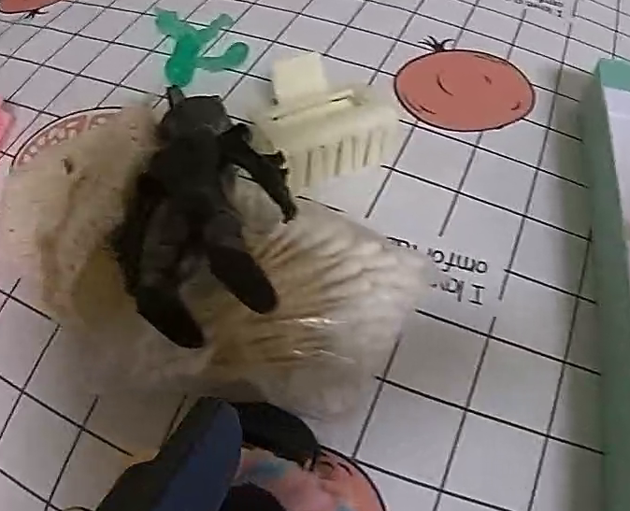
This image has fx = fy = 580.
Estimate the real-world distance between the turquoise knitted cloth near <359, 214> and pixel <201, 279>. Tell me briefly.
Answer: This photo doesn't show any turquoise knitted cloth.
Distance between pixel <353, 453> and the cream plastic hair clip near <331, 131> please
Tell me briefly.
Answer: It's about 0.113 m.
